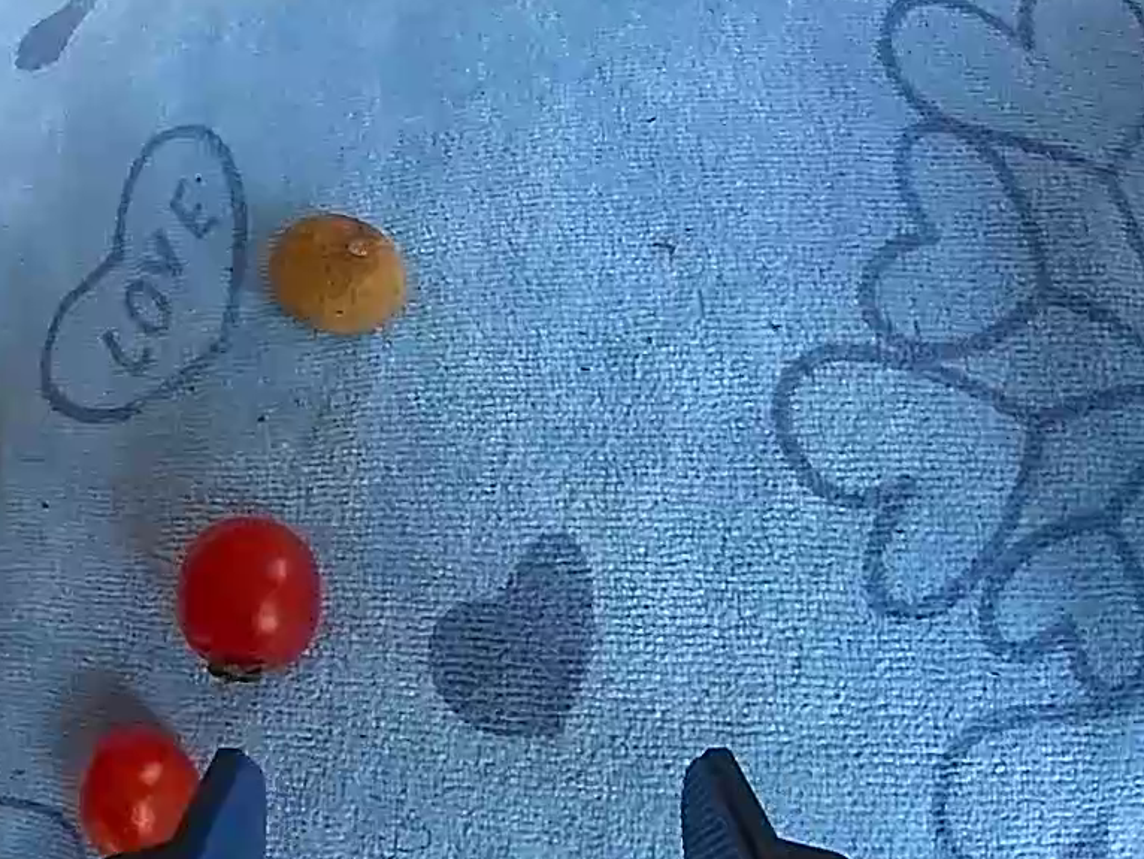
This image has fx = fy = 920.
the small red tomato @ (247, 589) camera range - 16.4cm.
breadth of the small red tomato @ (247, 589) - 2.7cm.
